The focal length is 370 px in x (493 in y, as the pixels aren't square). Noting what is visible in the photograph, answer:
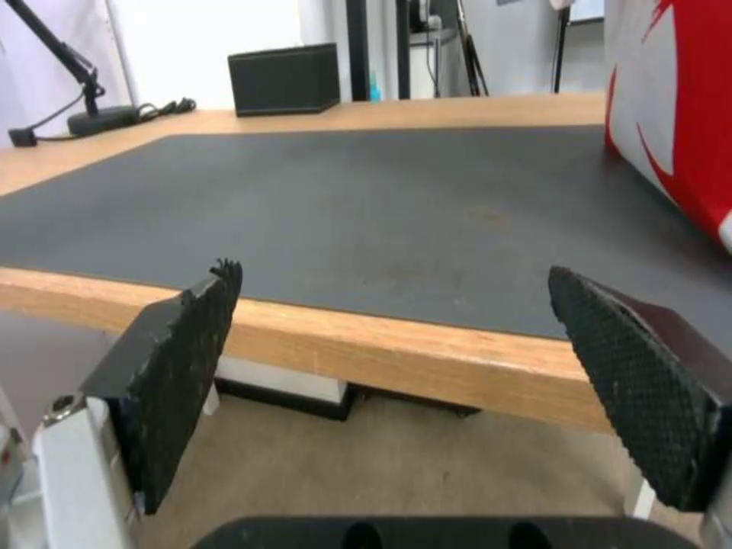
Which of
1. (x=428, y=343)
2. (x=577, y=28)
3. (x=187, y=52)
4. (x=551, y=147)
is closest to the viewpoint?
(x=428, y=343)

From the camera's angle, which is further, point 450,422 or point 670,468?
point 450,422

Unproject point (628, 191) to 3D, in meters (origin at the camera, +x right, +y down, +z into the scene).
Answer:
(0.231, -0.054, 0.328)

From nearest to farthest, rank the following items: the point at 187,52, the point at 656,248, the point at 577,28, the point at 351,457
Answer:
1. the point at 656,248
2. the point at 187,52
3. the point at 351,457
4. the point at 577,28

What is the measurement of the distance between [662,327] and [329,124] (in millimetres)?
623

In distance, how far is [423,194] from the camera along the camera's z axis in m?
0.365

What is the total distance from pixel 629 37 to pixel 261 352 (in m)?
0.302

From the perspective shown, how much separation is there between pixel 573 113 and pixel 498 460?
772 millimetres

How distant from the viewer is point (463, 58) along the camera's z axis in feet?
8.619

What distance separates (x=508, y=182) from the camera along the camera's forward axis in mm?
370

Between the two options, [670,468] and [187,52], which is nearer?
[670,468]

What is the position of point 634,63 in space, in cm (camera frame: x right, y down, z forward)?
(18.8, -11.0, 26.0)

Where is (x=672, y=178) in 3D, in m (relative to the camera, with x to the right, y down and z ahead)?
(0.201, -0.047, 0.245)

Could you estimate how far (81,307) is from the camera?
0.948 ft

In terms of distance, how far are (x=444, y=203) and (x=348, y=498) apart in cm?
86.5

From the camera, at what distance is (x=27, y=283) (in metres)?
0.310

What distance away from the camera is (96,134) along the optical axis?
817mm

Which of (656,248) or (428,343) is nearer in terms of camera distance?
(428,343)

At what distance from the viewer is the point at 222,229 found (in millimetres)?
343

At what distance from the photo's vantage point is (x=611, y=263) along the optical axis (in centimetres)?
25.0

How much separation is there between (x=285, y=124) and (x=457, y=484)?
0.825 meters

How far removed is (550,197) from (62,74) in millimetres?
1151

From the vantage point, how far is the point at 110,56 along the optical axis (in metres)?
0.952
